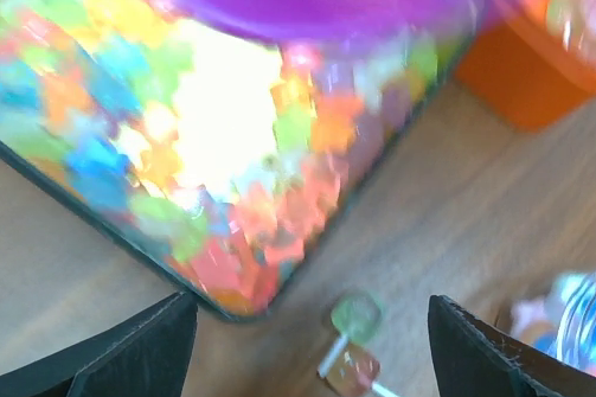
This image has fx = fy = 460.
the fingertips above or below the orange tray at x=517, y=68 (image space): below
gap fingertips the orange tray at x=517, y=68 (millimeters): 151
